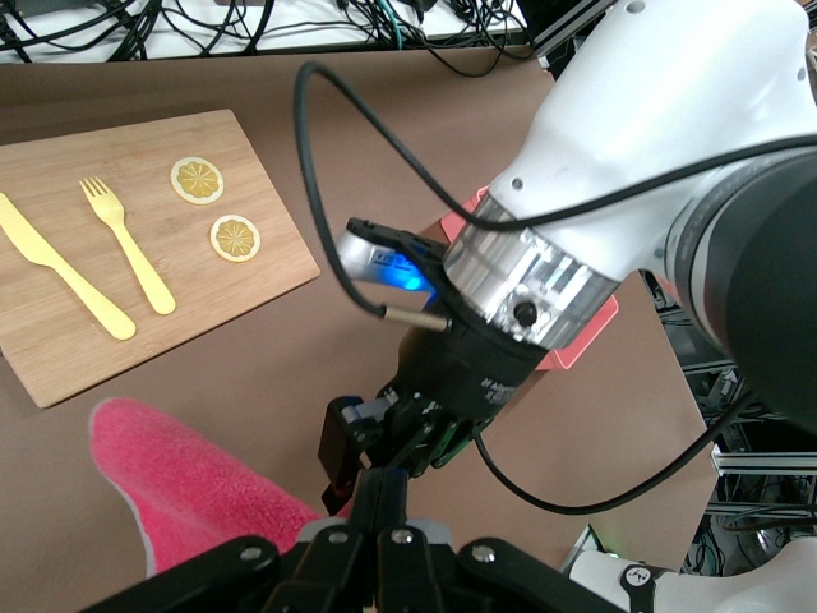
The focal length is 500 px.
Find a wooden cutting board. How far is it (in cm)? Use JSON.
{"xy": [58, 348], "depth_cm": 46.7}
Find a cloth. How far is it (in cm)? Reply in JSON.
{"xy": [194, 498], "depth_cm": 22.4}
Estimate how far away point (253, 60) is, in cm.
69.9
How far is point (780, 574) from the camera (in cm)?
66.4
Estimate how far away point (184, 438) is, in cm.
26.8
